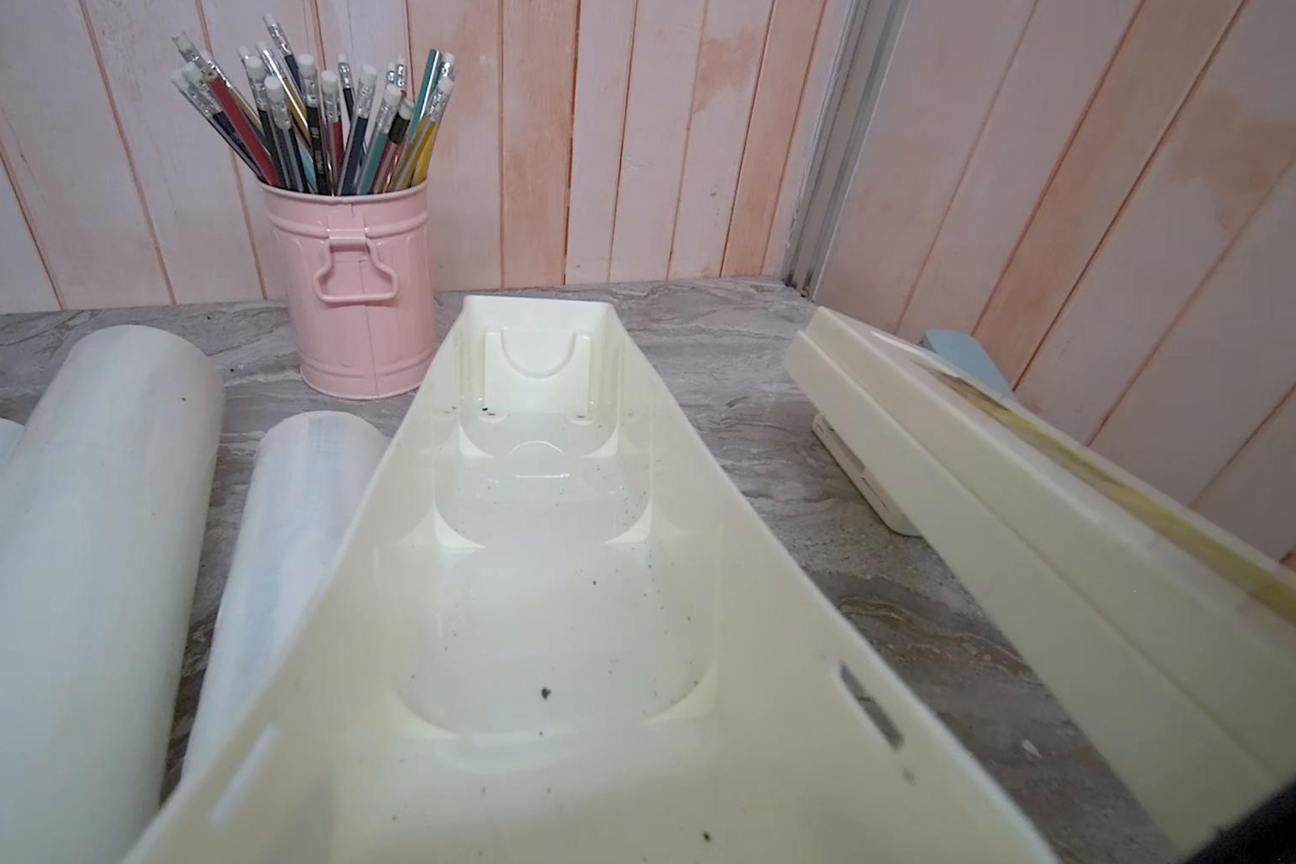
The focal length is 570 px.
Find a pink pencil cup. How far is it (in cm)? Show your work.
Location: (353, 242)
Edges: (345, 197), (360, 399)
Apparent size = sqrt((360 - 345)^2 + (399 - 197)^2) = 203 px
Real size ≈ 10.9 cm
Distance from the camera = focal length * real size / apparent size = 570 * 10.9 / 203 = 30.6 cm
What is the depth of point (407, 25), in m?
0.43
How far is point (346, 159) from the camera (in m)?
0.28
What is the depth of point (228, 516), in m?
0.27
